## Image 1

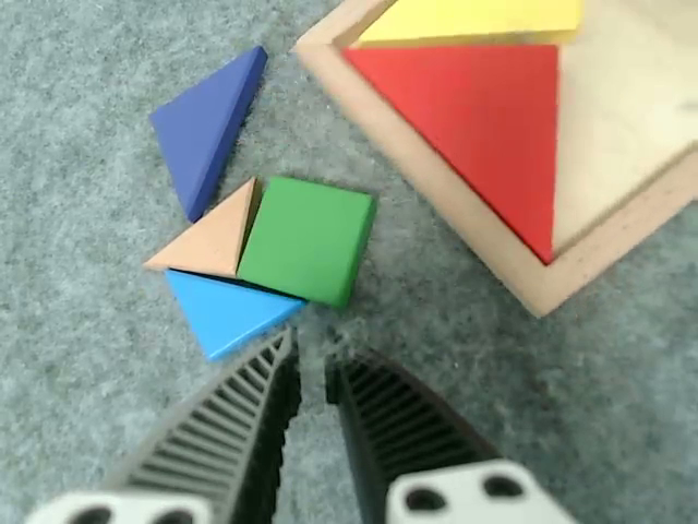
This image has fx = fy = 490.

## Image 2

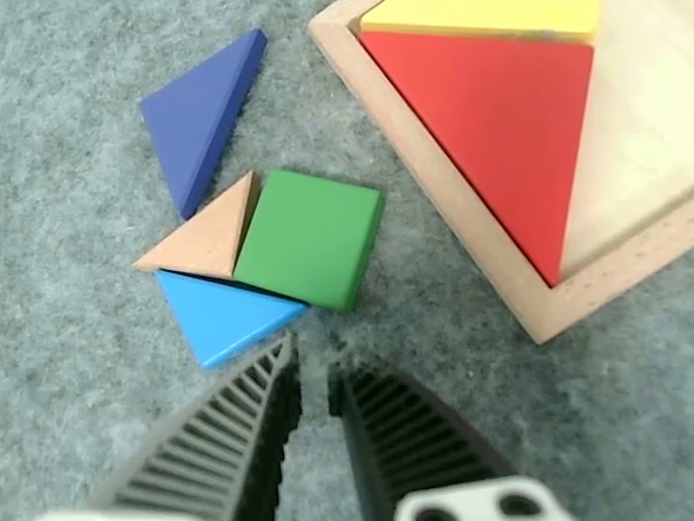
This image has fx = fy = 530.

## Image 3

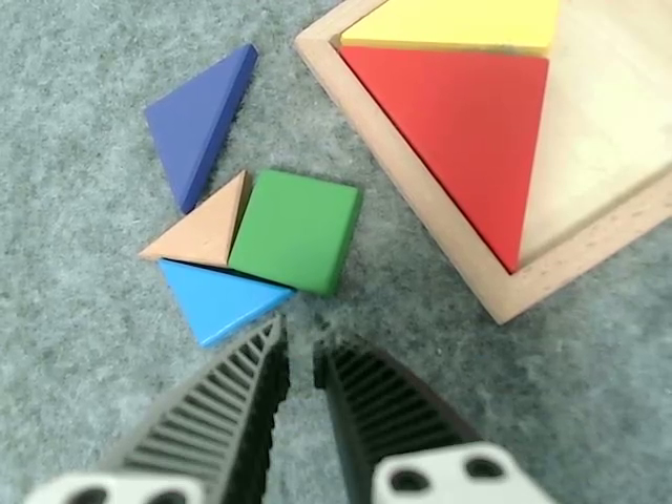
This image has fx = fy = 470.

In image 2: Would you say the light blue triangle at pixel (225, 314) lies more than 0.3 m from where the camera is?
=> no
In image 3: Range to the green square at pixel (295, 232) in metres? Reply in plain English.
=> Looks like 0.152 m.
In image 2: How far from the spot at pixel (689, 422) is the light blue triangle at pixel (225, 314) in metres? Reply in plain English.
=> Estimated: 0.125 m.
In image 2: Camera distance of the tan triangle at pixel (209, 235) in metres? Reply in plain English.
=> Depth: 0.164 m.
